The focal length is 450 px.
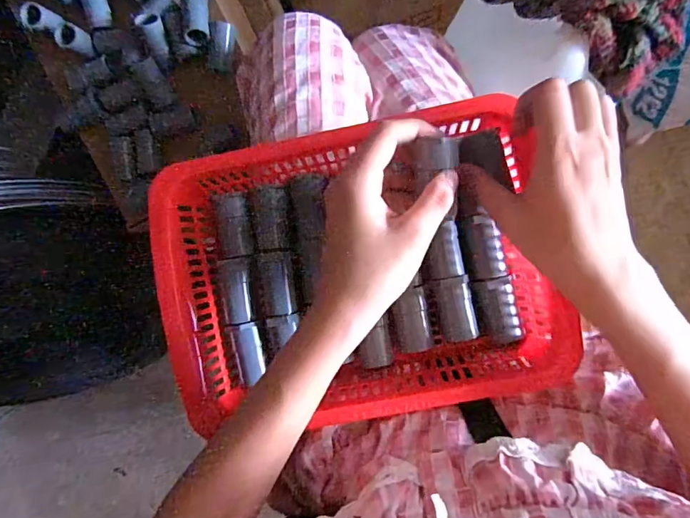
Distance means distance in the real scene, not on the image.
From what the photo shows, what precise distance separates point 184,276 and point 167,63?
308 millimetres

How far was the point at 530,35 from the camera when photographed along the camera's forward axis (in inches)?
18.36

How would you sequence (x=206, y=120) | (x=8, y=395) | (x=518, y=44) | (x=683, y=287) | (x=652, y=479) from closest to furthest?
(x=652, y=479)
(x=518, y=44)
(x=206, y=120)
(x=683, y=287)
(x=8, y=395)

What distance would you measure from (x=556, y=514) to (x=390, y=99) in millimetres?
330

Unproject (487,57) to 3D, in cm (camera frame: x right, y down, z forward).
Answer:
(15.8, -22.5, 48.5)

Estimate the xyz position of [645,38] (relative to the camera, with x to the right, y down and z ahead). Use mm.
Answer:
(267, -196, 387)

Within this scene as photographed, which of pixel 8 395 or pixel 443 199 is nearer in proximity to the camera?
pixel 443 199

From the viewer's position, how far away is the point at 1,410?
41.17 inches

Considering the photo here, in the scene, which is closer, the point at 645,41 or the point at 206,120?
the point at 645,41

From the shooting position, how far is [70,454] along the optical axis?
1.170 metres

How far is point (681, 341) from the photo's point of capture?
0.849 ft

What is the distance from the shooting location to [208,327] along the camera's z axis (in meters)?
0.348

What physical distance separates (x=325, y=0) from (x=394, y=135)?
0.480 meters

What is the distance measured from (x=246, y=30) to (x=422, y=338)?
0.442 metres

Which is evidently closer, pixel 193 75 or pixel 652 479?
pixel 652 479

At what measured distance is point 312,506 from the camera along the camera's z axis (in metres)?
0.335

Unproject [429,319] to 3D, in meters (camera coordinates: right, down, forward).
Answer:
(0.066, 0.046, 0.351)

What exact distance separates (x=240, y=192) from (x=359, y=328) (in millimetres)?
161

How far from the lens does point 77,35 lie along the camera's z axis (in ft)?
1.632

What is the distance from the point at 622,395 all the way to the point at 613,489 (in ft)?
0.285

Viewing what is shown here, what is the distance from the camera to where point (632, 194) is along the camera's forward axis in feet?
3.040

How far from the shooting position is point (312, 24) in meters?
0.378

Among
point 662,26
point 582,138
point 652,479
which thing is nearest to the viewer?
point 582,138
